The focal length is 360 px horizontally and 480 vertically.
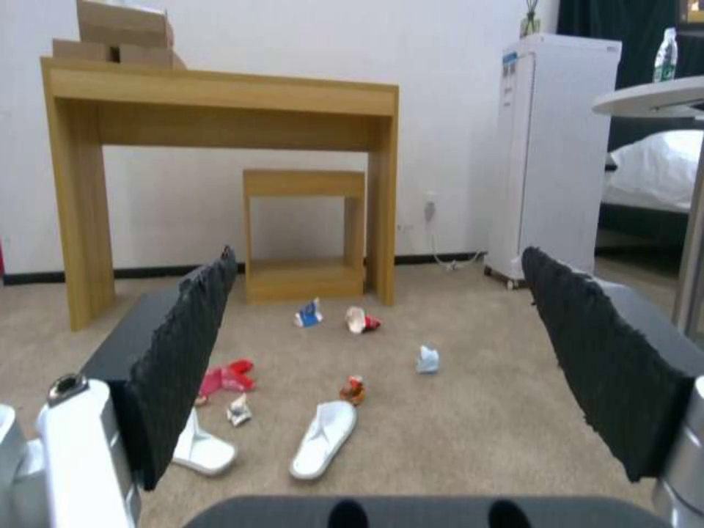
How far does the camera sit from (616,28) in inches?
97.42

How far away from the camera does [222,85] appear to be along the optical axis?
1405mm

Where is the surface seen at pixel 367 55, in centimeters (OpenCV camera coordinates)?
(8.6, -95.7, 213.8)

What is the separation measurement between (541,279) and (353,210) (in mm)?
1782

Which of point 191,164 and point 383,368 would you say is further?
point 191,164

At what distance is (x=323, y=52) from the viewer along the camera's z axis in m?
2.074

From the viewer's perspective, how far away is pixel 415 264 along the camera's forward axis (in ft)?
7.846

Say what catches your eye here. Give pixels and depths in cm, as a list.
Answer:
- floor (470,418): 98.6 cm

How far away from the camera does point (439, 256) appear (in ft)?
8.035

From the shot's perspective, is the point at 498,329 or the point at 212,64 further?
the point at 212,64

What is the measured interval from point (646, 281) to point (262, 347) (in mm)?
2299

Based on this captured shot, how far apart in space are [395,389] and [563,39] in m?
1.637

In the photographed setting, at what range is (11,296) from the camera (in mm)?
1686

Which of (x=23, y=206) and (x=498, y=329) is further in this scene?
(x=23, y=206)

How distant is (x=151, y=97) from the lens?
1345mm

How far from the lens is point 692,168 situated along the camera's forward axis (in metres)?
2.027

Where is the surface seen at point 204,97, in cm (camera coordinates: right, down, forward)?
(-59.3, -49.8, 139.4)

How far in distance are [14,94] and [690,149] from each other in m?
3.711
